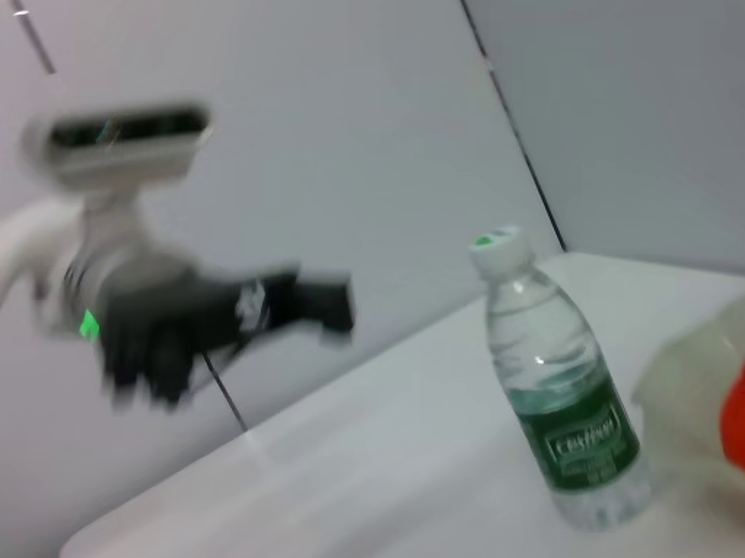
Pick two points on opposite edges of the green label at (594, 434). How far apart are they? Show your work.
Actual size: about 5.7 cm
Endpoints: (536, 460), (627, 420)
Size in the image = sqrt((627 - 536)^2 + (460 - 420)^2) = 99 px
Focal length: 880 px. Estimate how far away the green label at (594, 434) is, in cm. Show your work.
Depth = focal length * actual size / size in the image = 880 * 5.7 / 99 = 50.7 cm
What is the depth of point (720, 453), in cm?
48.4
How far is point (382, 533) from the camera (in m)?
0.602
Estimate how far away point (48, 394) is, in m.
0.838
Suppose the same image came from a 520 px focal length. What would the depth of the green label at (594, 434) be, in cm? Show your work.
Depth = focal length * actual size / size in the image = 520 * 5.7 / 99 = 29.9 cm
